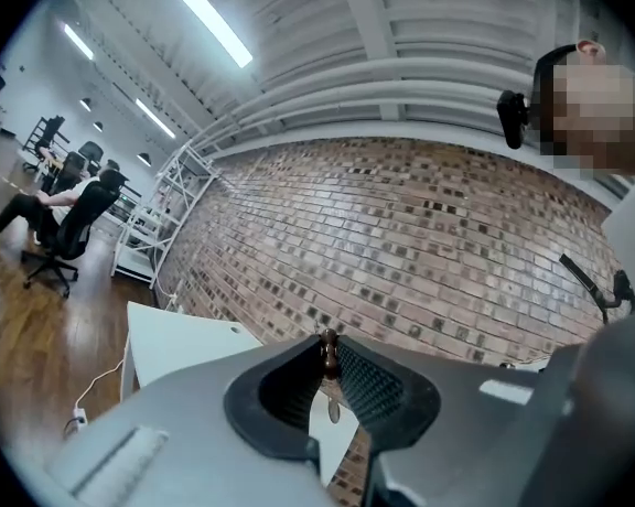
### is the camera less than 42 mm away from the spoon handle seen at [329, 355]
No

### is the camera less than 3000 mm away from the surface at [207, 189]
Yes

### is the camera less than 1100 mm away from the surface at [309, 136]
No

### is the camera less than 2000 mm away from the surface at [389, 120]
Yes

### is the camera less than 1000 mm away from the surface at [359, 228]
Yes

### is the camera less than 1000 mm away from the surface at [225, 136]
No

